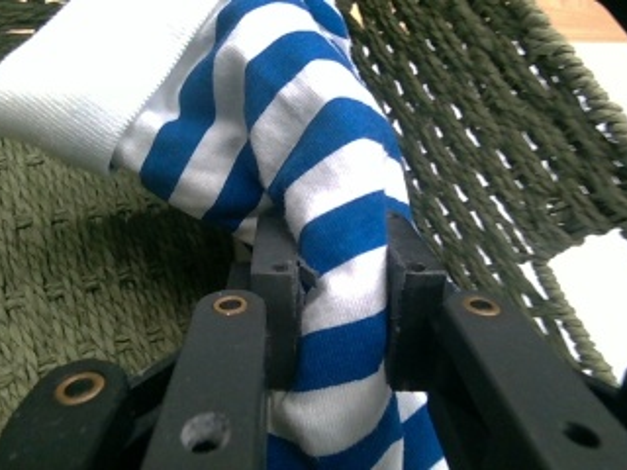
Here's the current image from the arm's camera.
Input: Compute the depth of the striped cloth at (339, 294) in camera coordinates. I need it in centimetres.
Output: roughly 8.3 centimetres
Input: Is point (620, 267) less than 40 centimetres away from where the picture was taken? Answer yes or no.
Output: yes
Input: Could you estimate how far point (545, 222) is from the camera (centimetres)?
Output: roughly 15.4 centimetres
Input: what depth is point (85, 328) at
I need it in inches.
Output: roughly 5.8 inches
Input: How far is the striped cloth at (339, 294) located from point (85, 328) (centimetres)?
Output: roughly 11.1 centimetres
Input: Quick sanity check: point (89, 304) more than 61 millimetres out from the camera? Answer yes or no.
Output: yes
